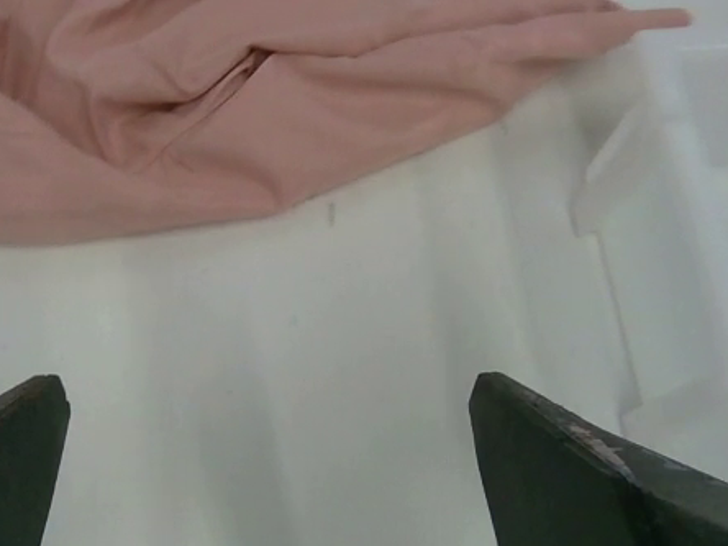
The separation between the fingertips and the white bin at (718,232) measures 6.0 inches.
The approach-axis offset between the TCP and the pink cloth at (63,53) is 7.2 inches.
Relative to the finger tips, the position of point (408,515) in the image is lower.
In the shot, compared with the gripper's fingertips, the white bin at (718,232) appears higher.
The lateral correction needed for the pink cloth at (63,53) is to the left.
